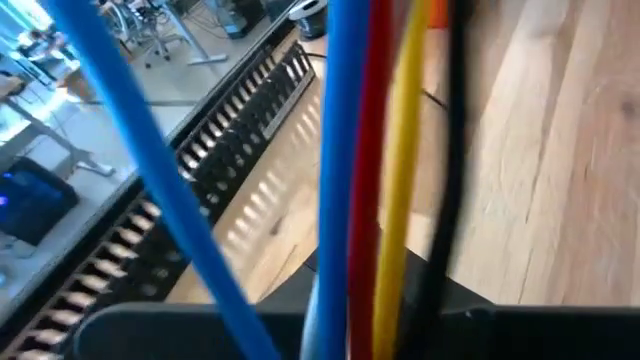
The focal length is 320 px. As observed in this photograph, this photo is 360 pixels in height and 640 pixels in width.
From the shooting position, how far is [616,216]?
161 millimetres

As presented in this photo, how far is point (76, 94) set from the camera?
360.5 cm

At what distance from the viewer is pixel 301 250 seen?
229mm

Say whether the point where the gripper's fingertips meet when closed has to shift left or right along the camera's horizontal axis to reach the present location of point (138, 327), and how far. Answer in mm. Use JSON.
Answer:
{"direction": "left", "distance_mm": 30}

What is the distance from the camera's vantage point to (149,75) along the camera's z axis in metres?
4.066

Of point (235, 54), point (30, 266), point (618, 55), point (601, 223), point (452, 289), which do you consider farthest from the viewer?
point (235, 54)

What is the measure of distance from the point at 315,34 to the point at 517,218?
1.232ft

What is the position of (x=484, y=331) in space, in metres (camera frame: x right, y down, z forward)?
(0.018, 0.016, 0.035)

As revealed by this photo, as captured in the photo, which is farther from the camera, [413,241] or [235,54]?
[235,54]

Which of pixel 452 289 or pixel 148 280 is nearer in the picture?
pixel 452 289

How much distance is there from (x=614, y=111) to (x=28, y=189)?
124.38 inches

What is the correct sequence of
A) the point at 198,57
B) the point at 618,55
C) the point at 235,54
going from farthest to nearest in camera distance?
the point at 198,57
the point at 235,54
the point at 618,55

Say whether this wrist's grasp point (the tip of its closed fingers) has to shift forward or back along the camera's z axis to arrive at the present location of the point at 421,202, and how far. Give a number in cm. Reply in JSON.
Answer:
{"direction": "forward", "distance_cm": 10.3}

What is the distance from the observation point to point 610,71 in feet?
0.714

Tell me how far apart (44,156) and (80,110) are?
115.8 centimetres

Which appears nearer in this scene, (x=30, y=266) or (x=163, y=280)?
(x=163, y=280)

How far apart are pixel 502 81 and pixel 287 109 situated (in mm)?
203

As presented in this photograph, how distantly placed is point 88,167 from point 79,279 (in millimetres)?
3302

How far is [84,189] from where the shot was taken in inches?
106.59

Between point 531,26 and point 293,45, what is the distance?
0.226 metres

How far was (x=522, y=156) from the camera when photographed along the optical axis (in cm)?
20.4

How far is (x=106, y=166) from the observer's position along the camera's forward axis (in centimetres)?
277.1

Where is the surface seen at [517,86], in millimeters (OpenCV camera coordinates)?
(148, -73, 244)

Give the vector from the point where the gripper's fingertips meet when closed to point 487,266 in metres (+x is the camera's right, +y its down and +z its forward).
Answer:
(0.078, 0.026, 0.062)

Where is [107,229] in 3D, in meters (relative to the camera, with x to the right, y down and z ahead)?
(-0.233, 0.051, 0.348)

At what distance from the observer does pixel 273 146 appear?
1.071 feet

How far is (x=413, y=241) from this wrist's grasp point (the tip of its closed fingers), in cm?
10.1
